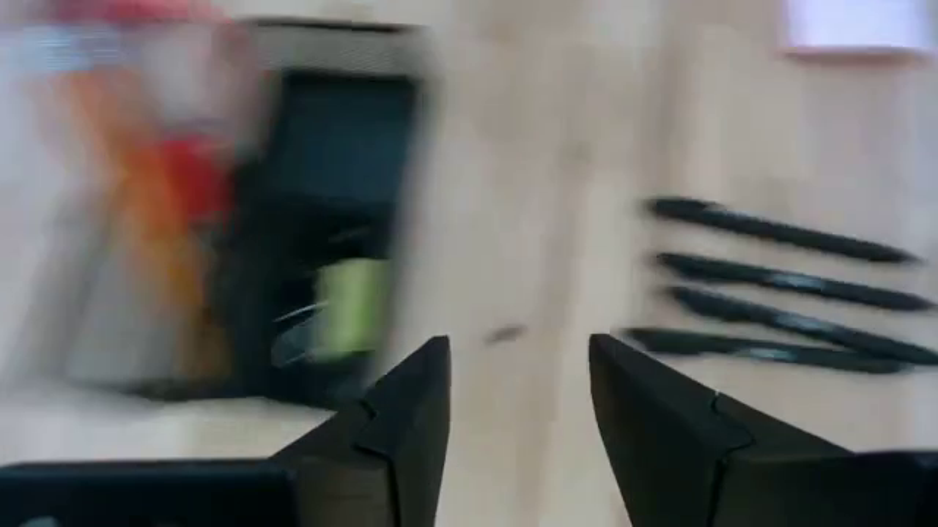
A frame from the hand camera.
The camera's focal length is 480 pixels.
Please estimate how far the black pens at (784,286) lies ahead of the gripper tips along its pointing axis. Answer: around 143 mm
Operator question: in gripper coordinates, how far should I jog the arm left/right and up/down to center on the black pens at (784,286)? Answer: right 160 mm; down 42 mm
